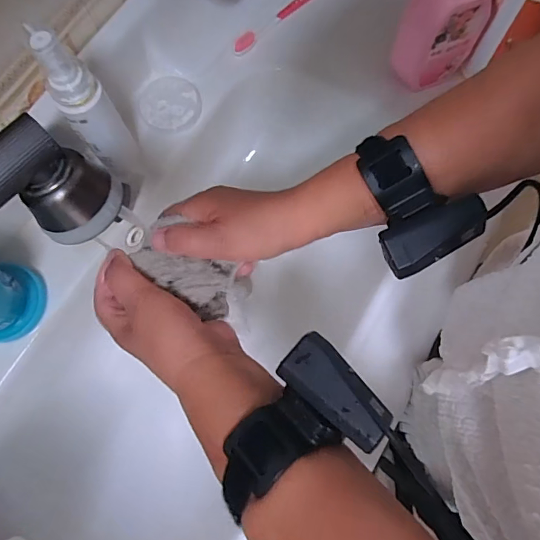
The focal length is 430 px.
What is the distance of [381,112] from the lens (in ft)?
1.782

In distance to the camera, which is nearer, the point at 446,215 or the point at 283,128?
the point at 446,215

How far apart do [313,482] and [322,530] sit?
22mm

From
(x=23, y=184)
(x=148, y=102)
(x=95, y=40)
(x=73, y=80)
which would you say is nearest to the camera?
(x=23, y=184)

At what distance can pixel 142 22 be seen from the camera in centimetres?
48.6

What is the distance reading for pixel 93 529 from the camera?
1.412ft

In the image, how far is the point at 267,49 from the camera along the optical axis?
54.4cm

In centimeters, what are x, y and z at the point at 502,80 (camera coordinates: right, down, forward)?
(14.5, -11.8, 26.7)

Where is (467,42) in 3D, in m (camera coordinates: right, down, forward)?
(0.212, -0.245, 0.461)

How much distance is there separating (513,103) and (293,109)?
33.4cm

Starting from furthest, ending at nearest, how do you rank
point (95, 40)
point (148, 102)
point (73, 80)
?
point (148, 102) > point (95, 40) > point (73, 80)

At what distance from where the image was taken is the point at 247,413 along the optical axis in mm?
250

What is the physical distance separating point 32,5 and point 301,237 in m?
0.333

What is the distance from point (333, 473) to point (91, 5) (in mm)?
492

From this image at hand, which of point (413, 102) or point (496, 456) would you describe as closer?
point (496, 456)

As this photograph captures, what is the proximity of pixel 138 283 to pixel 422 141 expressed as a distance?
8.49 inches

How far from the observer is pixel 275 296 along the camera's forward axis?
1.765 feet

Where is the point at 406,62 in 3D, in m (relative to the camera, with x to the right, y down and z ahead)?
(0.150, -0.229, 0.471)

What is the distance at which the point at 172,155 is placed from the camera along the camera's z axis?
1.723 ft

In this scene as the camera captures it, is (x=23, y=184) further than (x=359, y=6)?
No

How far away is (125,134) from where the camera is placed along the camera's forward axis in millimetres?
471

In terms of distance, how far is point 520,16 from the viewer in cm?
41.8

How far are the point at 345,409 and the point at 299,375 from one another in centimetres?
3.2
